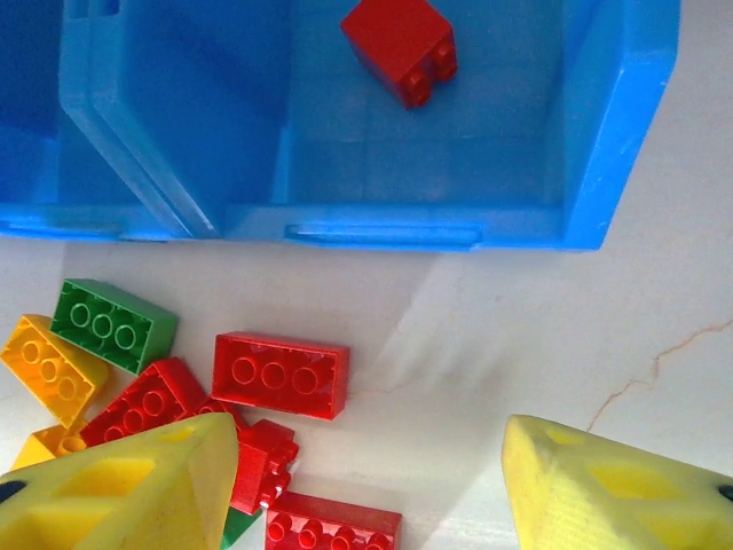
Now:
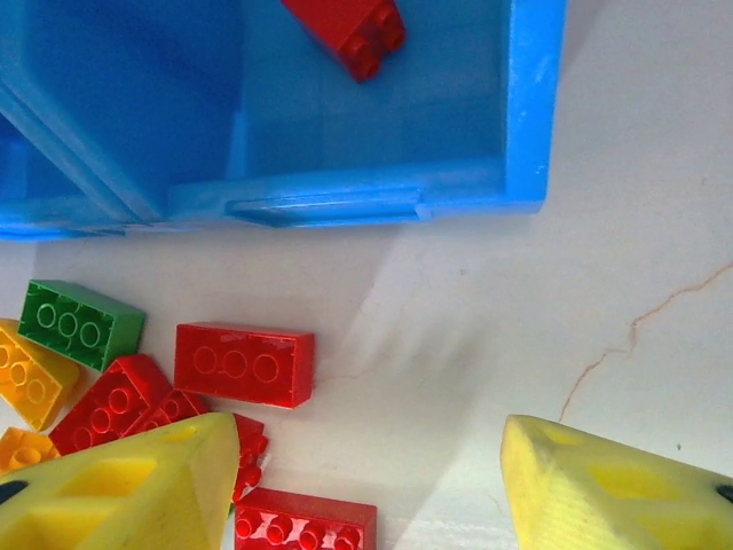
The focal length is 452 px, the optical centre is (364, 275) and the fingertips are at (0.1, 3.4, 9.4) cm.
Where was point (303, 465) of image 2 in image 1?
[332, 472]
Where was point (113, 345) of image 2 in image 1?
[149, 348]
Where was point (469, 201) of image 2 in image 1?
[527, 244]
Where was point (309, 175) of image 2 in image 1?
[371, 207]
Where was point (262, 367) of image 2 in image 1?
[301, 379]
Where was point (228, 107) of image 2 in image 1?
[276, 122]
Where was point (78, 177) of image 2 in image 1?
[147, 195]
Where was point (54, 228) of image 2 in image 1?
[97, 232]
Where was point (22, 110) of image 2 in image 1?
[102, 129]
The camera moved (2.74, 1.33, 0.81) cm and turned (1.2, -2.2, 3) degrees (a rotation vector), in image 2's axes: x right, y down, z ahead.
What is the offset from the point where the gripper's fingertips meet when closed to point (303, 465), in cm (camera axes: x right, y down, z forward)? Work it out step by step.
In image 1: (332, 472)
Lens distortion: small
With the camera's turn undone = (332, 472) rotated by (-1.2, 2.2, -3) degrees = (360, 484)
Shift in x = 360 - 303 = 57 px
Pixels from centre = 360 - 364 = -4 px
Depth = (focal length * move right - pixels from centre * move ahead) / shift = (452 * 2.74 - (-4) * 0.81) / 57 = (1238.48 - (-3.24)) / 57 = 1241.72 / 57 = 21.8 cm
Right of the camera = (x - centre x) * depth / focal length = (303 - 364) * 21.8 / 452 = -2.9 cm
Down from the camera = (y - centre y) * depth / focal length = (465 - 275) * 21.8 / 452 = 9.2 cm
Offset = (right, down, depth) - fingertips = (-2.9, 9.2, 21.8) - (0.1, 3.4, 9.4) = (-3.0, 5.8, 12.4) cm
Between the fingers? no
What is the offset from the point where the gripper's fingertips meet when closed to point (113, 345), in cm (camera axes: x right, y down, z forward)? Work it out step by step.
In image 1: (149, 348)
Lens distortion: small
With the camera's turn undone = (149, 348) rotated by (-1.2, 2.2, -3) degrees = (173, 367)
Shift in x = 173 - 113 = 60 px
Pixels from centre = 173 - 364 = -191 px
Depth = (focal length * move right - pixels from centre * move ahead) / shift = (452 * 2.74 - (-191) * 0.81) / 60 = (1238.48 - (-154.71)) / 60 = 1393.19 / 60 = 23.2 cm
Right of the camera ~ -13.0 cm
Down from the camera ~ 3.7 cm
Offset = (right, down, depth) - fingertips = (-13.0, 3.7, 23.2) - (0.1, 3.4, 9.4) = (-13.1, 0.3, 13.8) cm
Between the fingers? no
